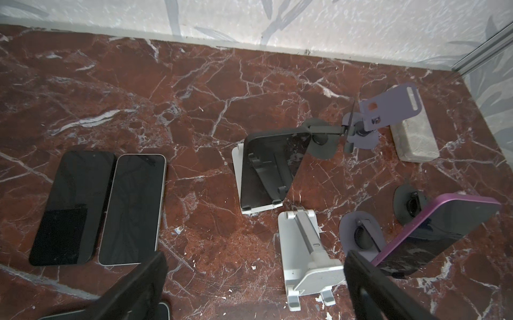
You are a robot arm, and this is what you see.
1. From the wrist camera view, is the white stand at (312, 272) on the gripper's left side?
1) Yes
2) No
2) No
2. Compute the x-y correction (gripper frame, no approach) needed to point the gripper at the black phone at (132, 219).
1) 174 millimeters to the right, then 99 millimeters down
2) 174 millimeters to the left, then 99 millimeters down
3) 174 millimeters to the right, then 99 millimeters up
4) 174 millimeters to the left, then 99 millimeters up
2) 174 millimeters to the left, then 99 millimeters down
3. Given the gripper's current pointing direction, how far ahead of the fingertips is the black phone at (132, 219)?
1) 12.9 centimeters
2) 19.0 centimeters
1) 12.9 centimeters
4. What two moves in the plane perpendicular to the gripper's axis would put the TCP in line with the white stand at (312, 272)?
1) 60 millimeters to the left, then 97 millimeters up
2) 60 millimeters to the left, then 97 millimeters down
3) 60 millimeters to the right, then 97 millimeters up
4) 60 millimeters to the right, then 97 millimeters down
4) 60 millimeters to the right, then 97 millimeters down
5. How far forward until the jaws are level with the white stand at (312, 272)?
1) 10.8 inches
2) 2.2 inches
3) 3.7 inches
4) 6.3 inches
2) 2.2 inches
